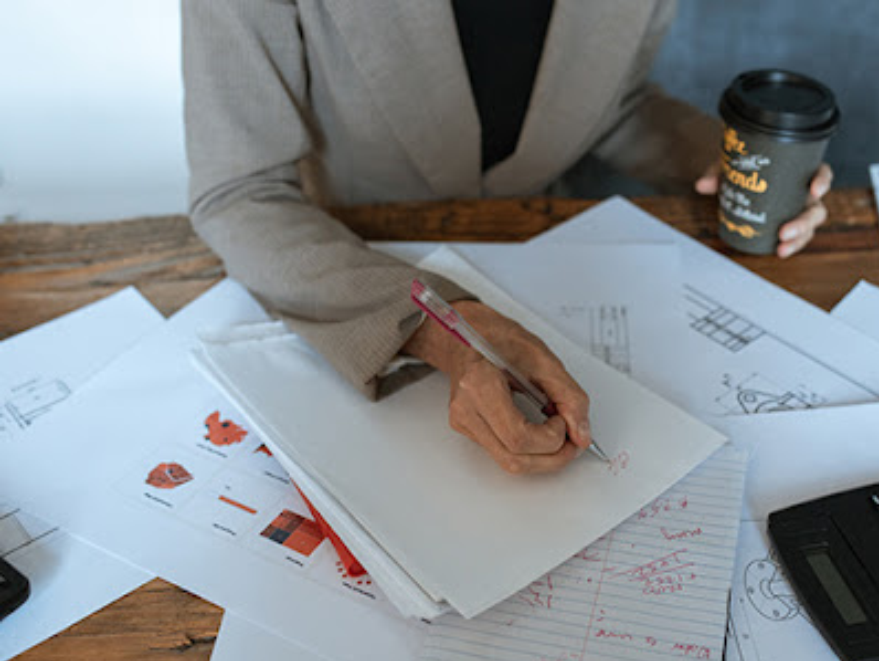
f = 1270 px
est. distance the black plastic lid at (780, 105) to the coffee cup at (769, 153) (cm)	3.4
farther from viewpoint point (138, 542) vs the black plastic lid at (780, 105)	black plastic lid at (780, 105)
camera-to-coffee cup at (769, 153) distance (cm)	89.2
point (785, 359) camera distance (cm)	87.2
measured depth of point (588, 348) (cm)	87.7
camera depth of point (54, 624) (cm)	70.7
